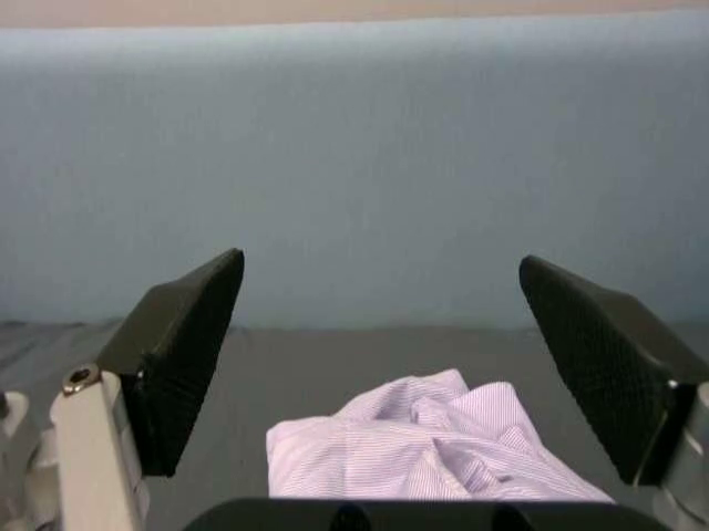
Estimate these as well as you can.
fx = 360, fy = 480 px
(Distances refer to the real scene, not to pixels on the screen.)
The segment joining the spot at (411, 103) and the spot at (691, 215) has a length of 46.1 centimeters.
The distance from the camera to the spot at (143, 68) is 53.9 centimeters.
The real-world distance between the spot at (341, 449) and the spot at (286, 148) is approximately 35.5 centimeters.
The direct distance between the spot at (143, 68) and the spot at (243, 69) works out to 15.1 centimeters.
